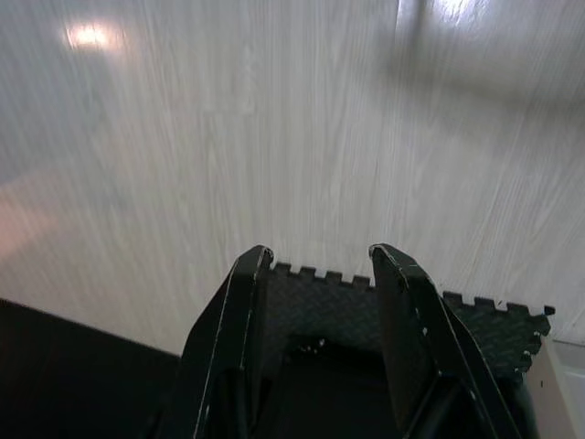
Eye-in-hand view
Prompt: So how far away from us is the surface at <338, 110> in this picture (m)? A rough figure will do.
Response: 0.55 m

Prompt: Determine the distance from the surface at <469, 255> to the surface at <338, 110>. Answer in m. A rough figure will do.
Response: 0.32 m

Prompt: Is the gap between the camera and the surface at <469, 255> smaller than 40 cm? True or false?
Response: False

